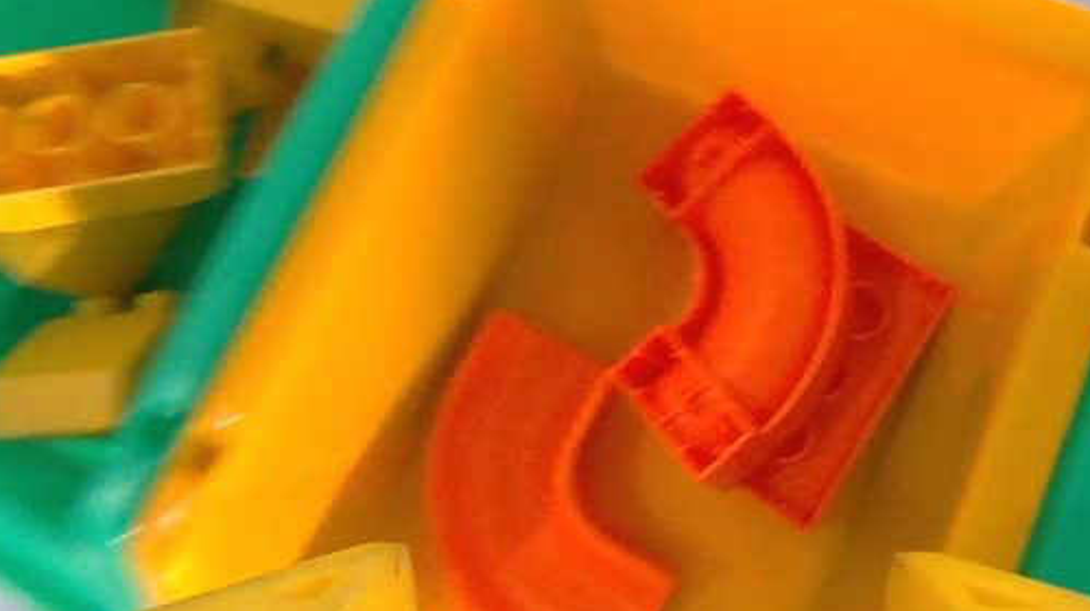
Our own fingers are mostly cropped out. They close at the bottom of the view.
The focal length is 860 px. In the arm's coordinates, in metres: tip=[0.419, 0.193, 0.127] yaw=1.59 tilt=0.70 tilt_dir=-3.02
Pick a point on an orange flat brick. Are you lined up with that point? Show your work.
Orange flat brick: at (877, 365)
Spot straight below the gripper: (693, 541)
Offset right in the picture ≈ 0.042 m
Offset up in the picture ≈ 0.038 m
Picture right, in the arm's axes = (cos(yaw), sin(yaw)) = (cos(1.59), sin(1.59)) = (-0.019, 1.000)
Picture up, in the arm's axes = (-sin(yaw), cos(yaw)) = (-1.000, -0.019)
Move = offset right · picture right + offset up · picture up = 0.042 · (-0.019, 1.000) + 0.038 · (-1.000, -0.019) = (-0.039, 0.041) m
Goal = tip + move = (0.419, 0.193) + (-0.039, 0.041) = (0.380, 0.234) m
Distance to move = √((-0.039)² + 0.041²) = 0.057 m
Lined up (within 0.02 m)? 0.057 ≥ 0.02, so no
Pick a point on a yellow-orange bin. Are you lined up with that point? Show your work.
Yellow-orange bin: at (603, 14)
Spot straight below the gripper: (693, 541)
Offset right in the picture ≈ -0.017 m
Offset up in the picture ≈ 0.113 m
Picture right, in the arm's axes = (cos(yaw), sin(yaw)) = (cos(1.59), sin(1.59)) = (-0.019, 1.000)
Picture up, in the arm's axes = (-sin(yaw), cos(yaw)) = (-1.000, -0.019)
Move = offset right · picture right + offset up · picture up = -0.017 · (-0.019, 1.000) + 0.113 · (-1.000, -0.019) = (-0.113, -0.019) m
Goal = tip + move = (0.419, 0.193) + (-0.113, -0.019) = (0.306, 0.174) m
Distance to move = √((-0.113)² + (-0.019)²) = 0.115 m
Lined up (within 0.02 m)? 0.115 ≥ 0.02, so no
